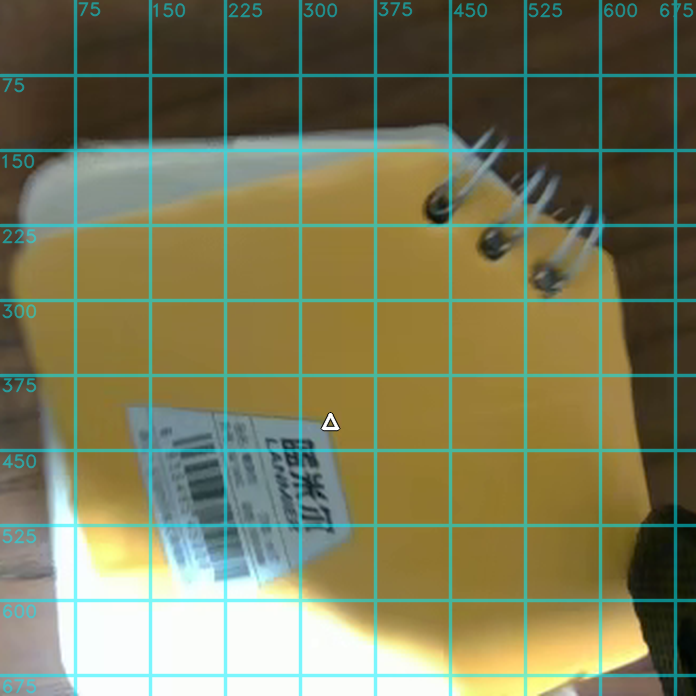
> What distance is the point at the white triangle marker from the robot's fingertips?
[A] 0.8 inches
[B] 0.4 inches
A
